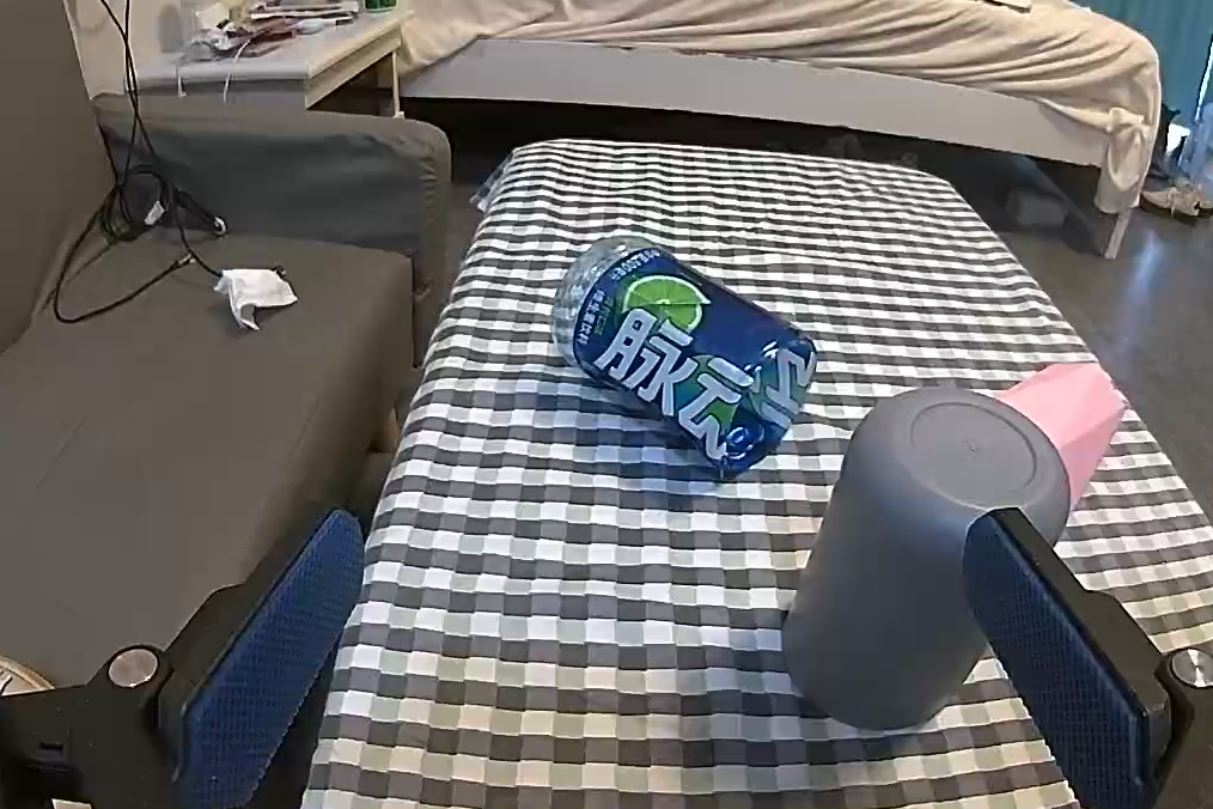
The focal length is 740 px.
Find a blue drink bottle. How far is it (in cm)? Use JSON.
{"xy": [689, 370], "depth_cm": 29.7}
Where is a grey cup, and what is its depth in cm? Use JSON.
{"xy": [910, 543], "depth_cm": 17.5}
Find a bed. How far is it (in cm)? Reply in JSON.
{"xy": [749, 23], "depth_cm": 149.6}
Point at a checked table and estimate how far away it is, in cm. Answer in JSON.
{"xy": [641, 657], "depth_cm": 23.5}
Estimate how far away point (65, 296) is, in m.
0.708
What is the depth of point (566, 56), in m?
1.517
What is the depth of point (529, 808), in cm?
18.3
